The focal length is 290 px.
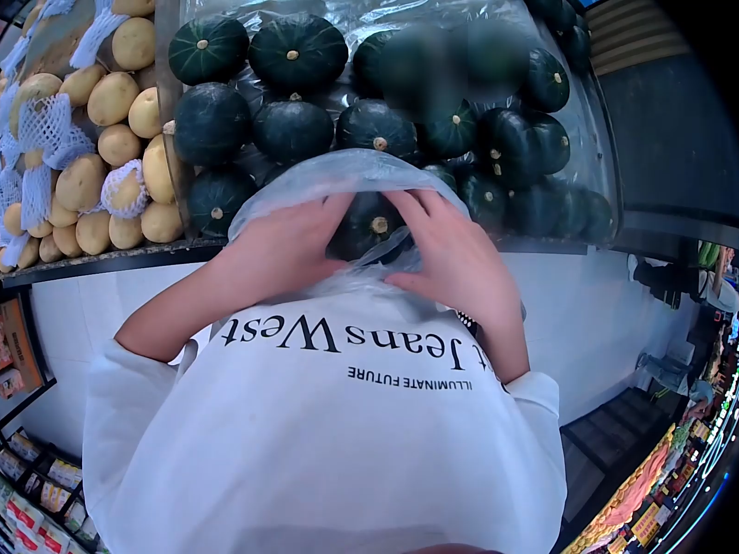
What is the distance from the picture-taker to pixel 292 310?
0.676 feet

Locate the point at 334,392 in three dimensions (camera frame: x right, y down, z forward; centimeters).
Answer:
(-1.9, 6.7, 15.5)

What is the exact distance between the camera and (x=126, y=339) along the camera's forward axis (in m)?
0.21

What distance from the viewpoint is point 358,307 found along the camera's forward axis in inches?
9.56

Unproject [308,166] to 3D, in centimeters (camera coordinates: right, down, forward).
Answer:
(-5.0, -9.4, 22.4)

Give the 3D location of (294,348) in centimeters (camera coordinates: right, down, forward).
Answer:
(-4.8, 4.6, 17.5)

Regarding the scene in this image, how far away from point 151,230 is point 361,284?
267mm

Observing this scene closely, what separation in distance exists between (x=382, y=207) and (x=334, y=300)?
10.7 centimetres

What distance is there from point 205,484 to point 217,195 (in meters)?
0.26

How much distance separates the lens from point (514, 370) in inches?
10.96

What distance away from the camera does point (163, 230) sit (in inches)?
10.88

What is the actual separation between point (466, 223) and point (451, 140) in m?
0.12

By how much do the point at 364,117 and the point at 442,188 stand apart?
0.338 ft

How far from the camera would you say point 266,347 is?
0.17 meters

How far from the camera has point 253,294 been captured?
0.22 metres

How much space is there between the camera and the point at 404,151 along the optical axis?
0.902 ft

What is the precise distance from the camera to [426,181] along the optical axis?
242mm
